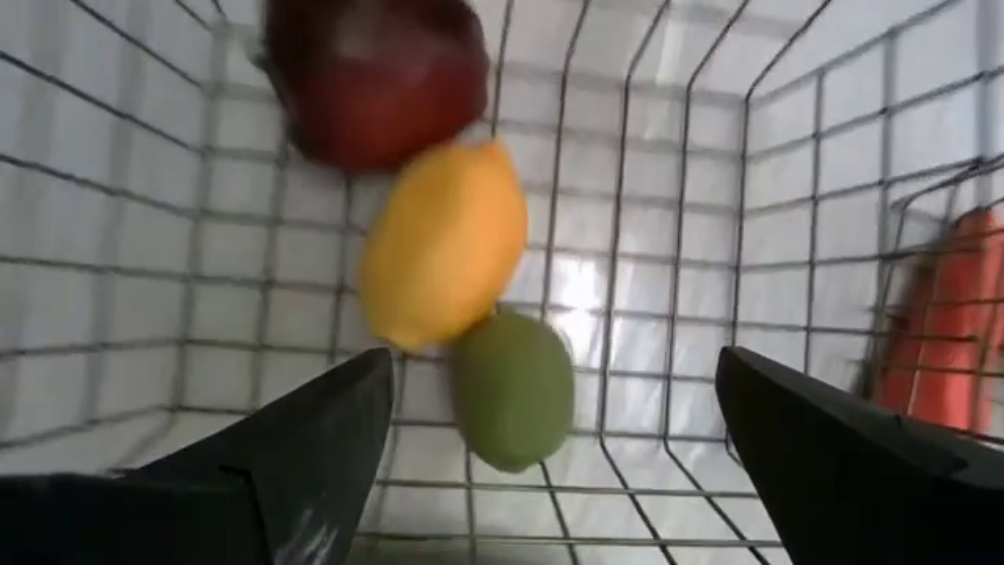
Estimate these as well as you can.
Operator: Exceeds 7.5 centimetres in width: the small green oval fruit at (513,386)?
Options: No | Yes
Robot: No
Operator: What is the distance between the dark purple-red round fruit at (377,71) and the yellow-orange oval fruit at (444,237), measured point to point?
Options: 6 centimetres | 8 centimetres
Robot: 6 centimetres
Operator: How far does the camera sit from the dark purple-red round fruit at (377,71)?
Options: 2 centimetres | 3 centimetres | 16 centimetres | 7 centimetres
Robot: 16 centimetres
